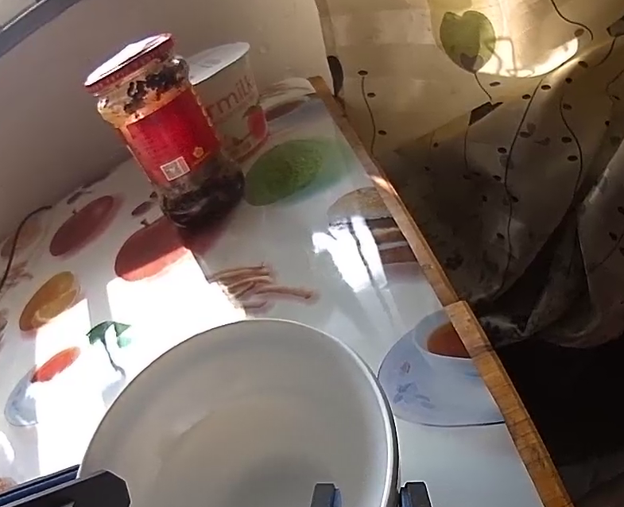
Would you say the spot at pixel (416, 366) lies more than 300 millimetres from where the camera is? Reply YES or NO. NO
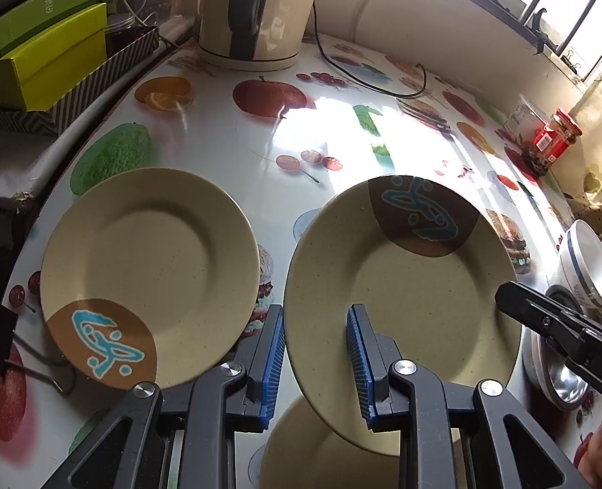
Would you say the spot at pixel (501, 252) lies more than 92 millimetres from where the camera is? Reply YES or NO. YES
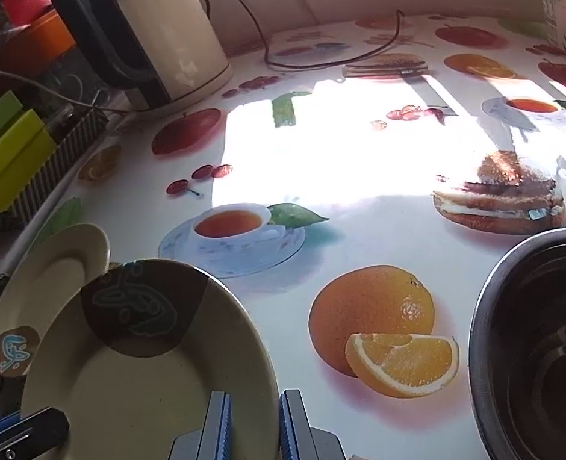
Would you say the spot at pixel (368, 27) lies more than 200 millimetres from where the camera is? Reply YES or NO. YES
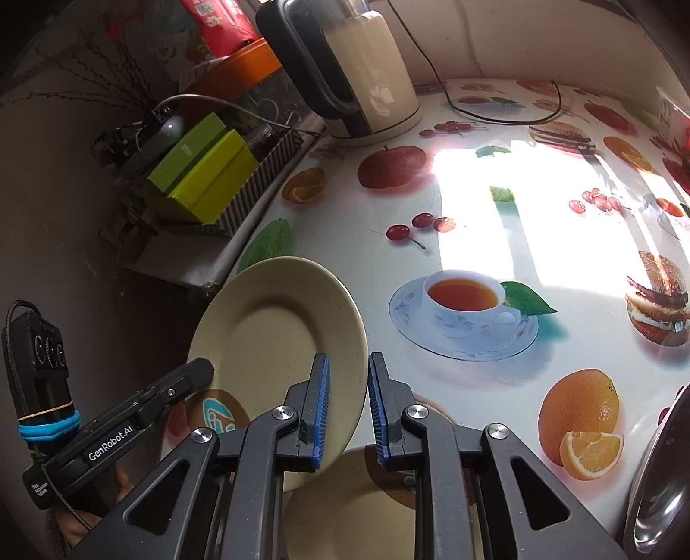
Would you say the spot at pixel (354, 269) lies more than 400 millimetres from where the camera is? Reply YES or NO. NO
